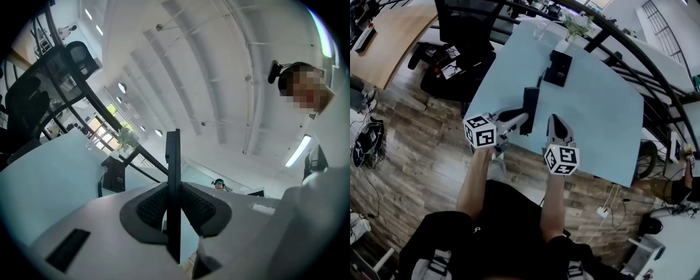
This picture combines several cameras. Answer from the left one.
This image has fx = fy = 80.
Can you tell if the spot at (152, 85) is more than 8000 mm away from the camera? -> no
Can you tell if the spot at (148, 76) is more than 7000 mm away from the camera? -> no
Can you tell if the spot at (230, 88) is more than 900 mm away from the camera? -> yes
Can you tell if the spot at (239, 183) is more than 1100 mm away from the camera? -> yes
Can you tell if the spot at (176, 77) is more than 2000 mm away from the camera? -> yes
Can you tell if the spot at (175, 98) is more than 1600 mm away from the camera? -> yes
